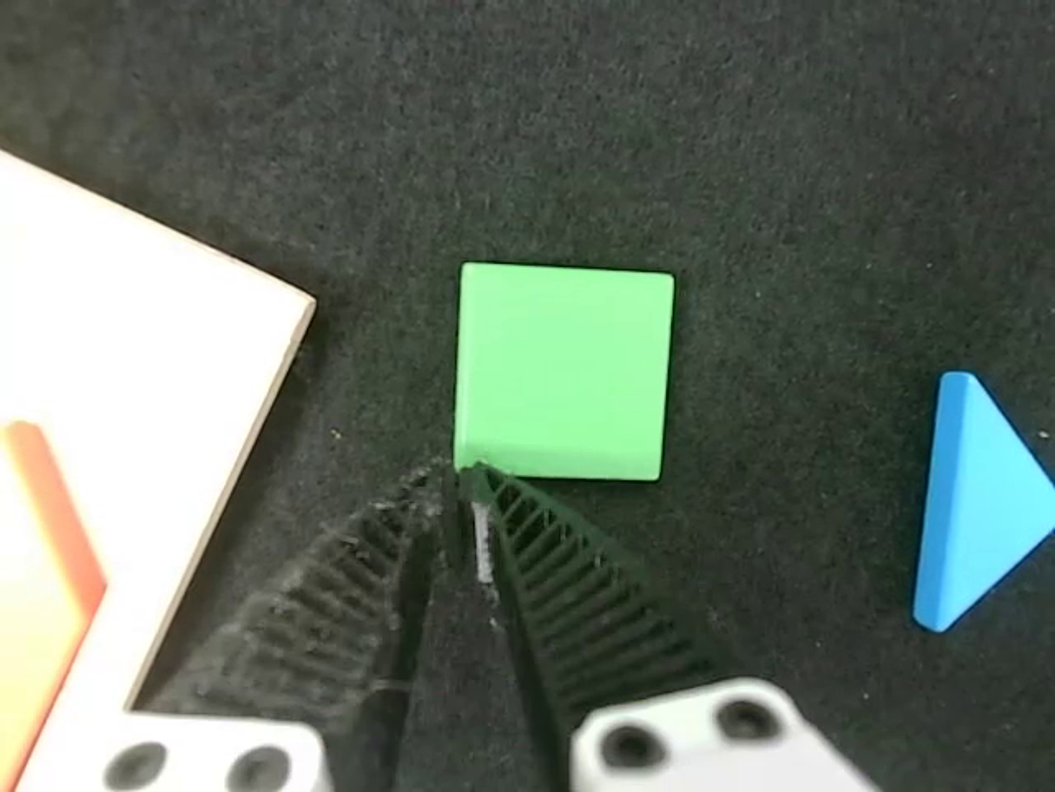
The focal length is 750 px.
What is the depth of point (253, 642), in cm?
9.1
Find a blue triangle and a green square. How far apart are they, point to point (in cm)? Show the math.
Blue triangle: at (973, 505), depth: about 13.6 cm
Green square: at (567, 370), depth: about 12.8 cm
Offset across the image: about 7.8 cm
Depth offset = 13.6 - 12.8 = 0.8 cm
Total distance = sqrt(offset across the image^2 + depth offset^2) = sqrt(7.8^2 + 0.8^2) = 7.8 cm
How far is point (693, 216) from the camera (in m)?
0.13
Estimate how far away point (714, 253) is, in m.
0.14
